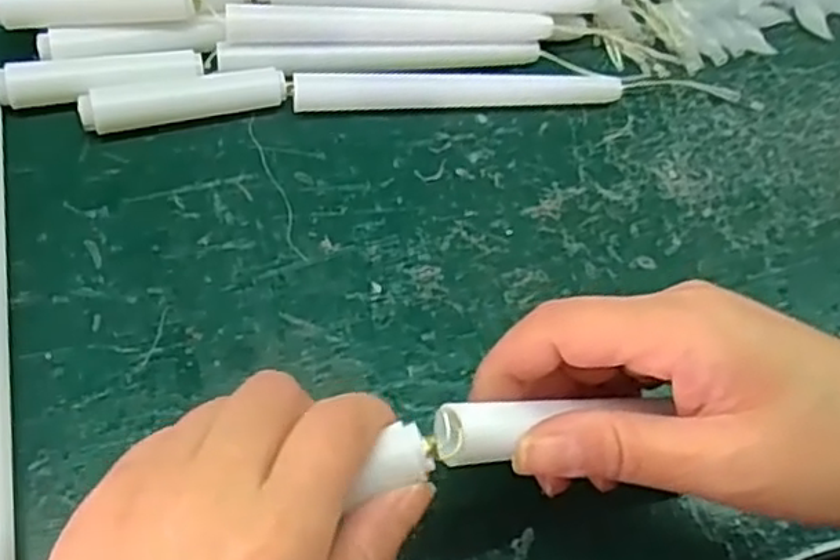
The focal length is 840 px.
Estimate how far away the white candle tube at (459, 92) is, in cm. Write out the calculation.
Edge pixels: (293, 92), (622, 92)
True size ≈ 14.8 cm
Apparent size = 622 - 293 = 329 px
Distance from the camera = focal length · true size / apparent size = 840 · 14.8 / 329 = 37.8 cm
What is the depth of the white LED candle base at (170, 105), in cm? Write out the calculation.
Edge pixels: (78, 114), (285, 82)
True size ≈ 9.0 cm
Apparent size = √((285 - 78)² + (114 - 82)²) = 209 px
Distance from the camera = focal length · true size / apparent size = 840 · 9.0 / 209 = 36.2 cm
